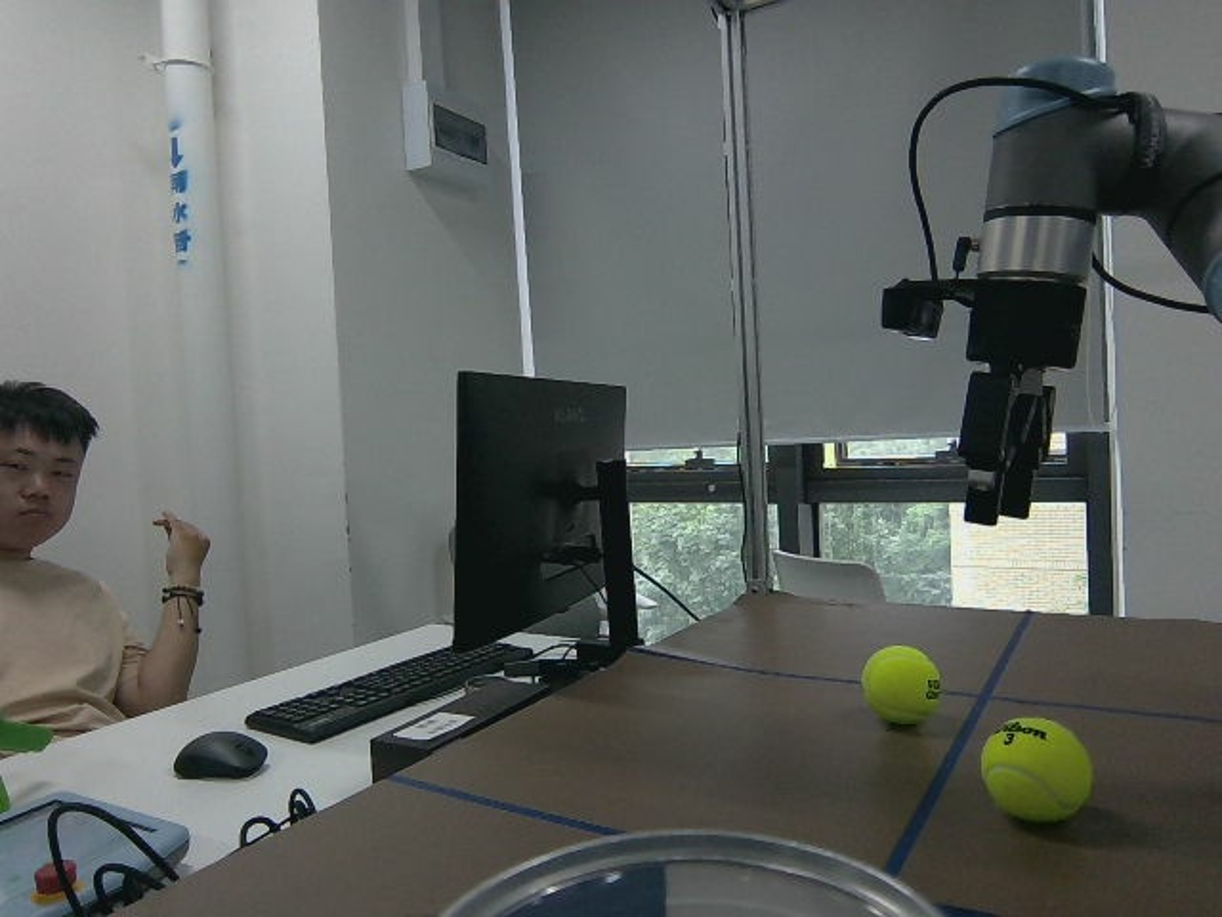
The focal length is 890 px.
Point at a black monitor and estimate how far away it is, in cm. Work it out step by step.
Position in the image: (541, 472)
Edges: (546, 379), (546, 618)
Size in pixels = 618 - 379 = 239 px
Physical size ~ 31.5 cm
Depth = focal length * physical size / size in pixels = 890 * 31.5 / 239 = 117.3 cm
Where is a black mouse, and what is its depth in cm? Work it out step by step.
Position in the image: (231, 755)
Edges: (178, 755), (266, 755)
Size in pixels = 266 - 178 = 88 px
Physical size ~ 9.9 cm
Depth = focal length * physical size / size in pixels = 890 * 9.9 / 88 = 100.1 cm
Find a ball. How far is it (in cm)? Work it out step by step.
Position in the image: (1037, 772)
Edges: (1037, 719), (1037, 822)
Size in pixels = 822 - 719 = 103 px
Physical size ~ 6.6 cm
Depth = focal length * physical size / size in pixels = 890 * 6.6 / 103 = 57.0 cm
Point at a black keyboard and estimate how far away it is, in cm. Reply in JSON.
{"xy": [319, 715], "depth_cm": 116.7}
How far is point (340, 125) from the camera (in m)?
2.296
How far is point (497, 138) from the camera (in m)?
2.908
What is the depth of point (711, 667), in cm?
100.2
